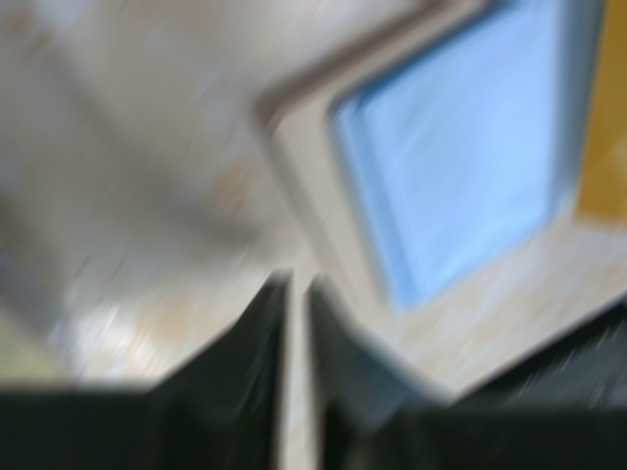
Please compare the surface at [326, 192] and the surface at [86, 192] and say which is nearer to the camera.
The surface at [86, 192]
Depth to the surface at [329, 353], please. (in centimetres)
9.3 centimetres
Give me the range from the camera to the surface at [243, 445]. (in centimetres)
6.5 centimetres
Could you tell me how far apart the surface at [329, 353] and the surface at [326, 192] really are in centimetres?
6.3 centimetres
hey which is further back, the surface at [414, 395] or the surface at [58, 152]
The surface at [58, 152]
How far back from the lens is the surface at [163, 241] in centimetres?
13.6 centimetres
